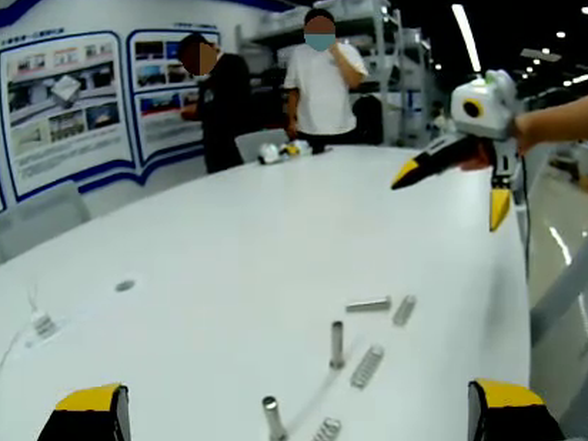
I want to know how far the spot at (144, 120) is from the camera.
around 208.8 cm
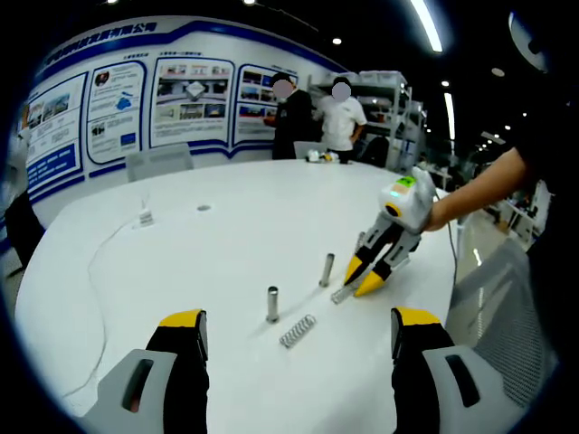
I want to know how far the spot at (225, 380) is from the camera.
around 13.9 cm
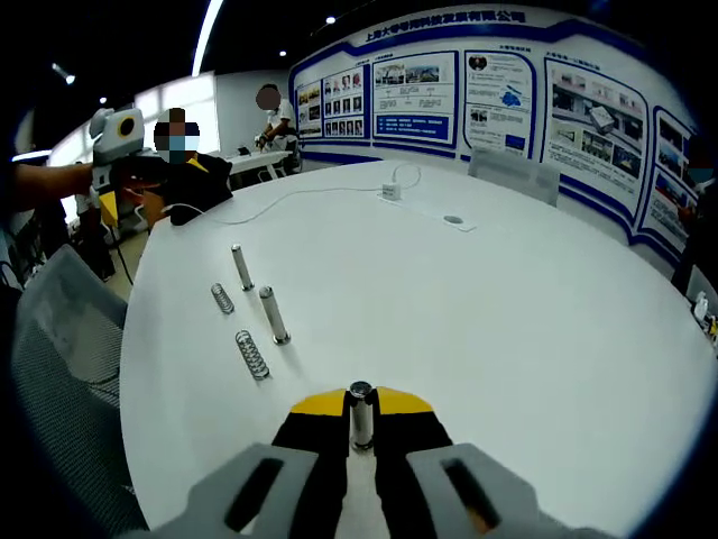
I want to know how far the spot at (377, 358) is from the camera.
around 19.2 cm
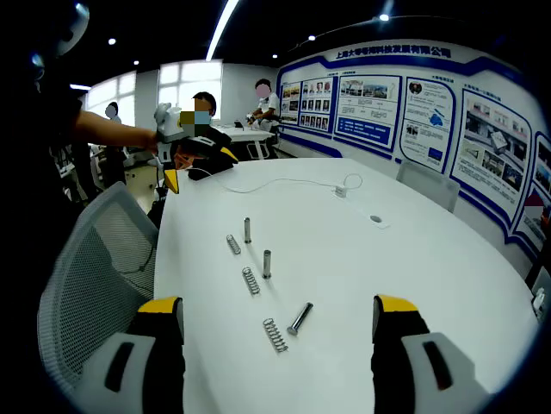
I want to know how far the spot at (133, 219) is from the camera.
around 32.5 cm
